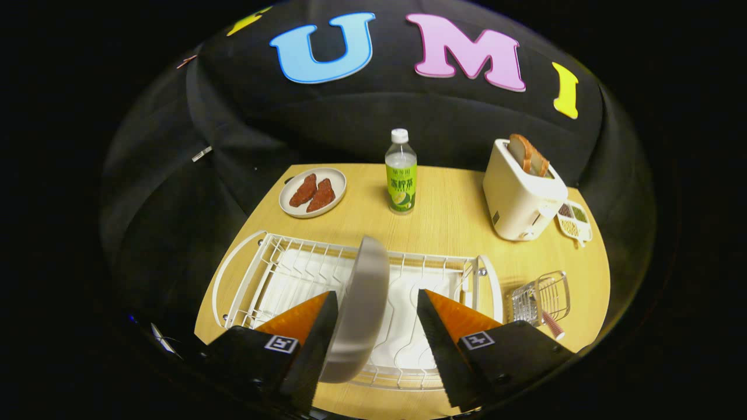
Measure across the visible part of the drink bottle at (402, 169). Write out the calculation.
Actual size ≈ 5.5 cm
Opposite edges: (386, 171), (416, 169)
Size in pixels = √((416 - 386)² + (171 - 169)²) = 30 px
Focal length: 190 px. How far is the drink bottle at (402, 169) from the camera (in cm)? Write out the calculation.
Depth = focal length × actual size / size in pixels = 190 × 5.5 / 30 = 34.8 cm
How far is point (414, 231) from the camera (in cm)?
39.3
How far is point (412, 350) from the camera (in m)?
0.216
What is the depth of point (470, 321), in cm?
8.5
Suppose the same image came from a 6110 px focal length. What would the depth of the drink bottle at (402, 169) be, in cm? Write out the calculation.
Depth = focal length × actual size / size in pixels = 6110 × 5.5 / 30 = 1120.2 cm
